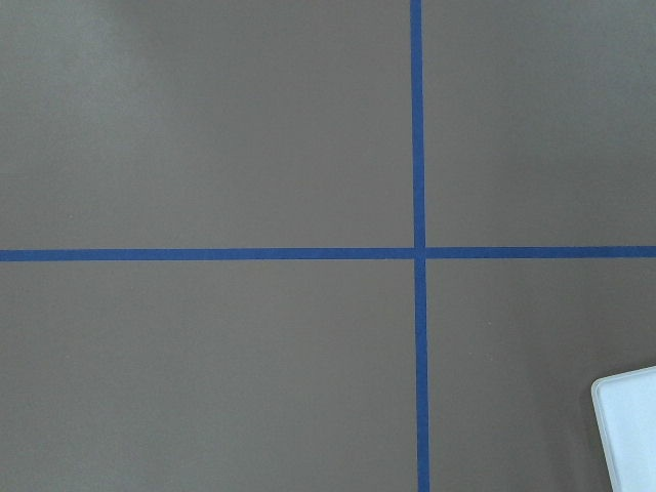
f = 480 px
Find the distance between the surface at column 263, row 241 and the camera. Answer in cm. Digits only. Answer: 42.0
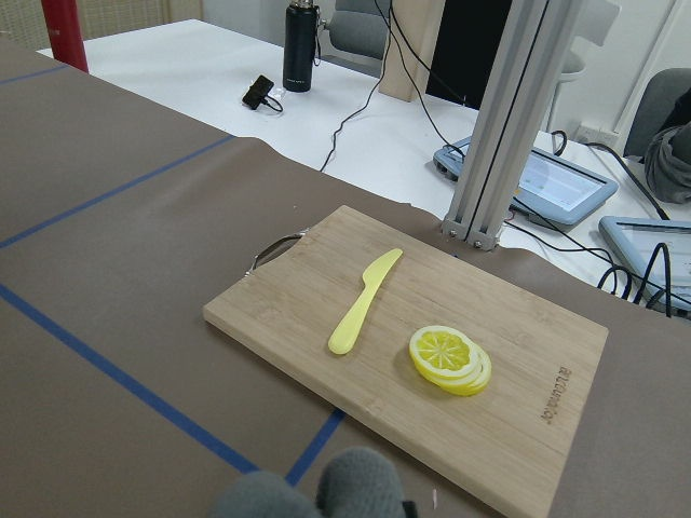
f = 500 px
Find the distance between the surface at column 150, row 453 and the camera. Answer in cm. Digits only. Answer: 36.6
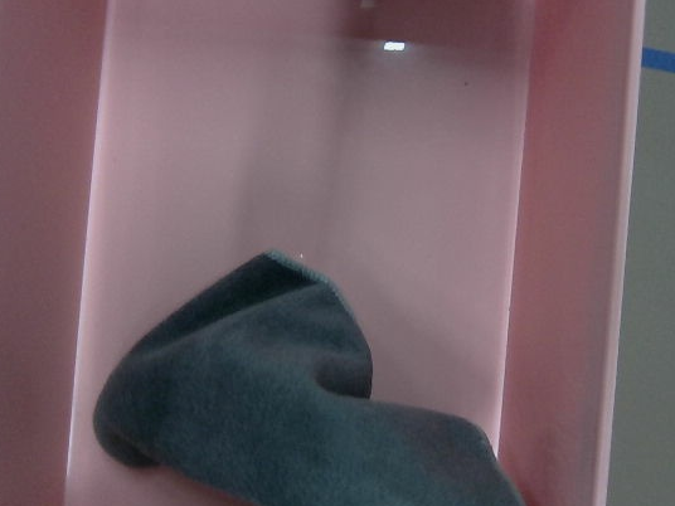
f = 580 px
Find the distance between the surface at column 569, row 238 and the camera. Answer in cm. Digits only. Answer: 24.1
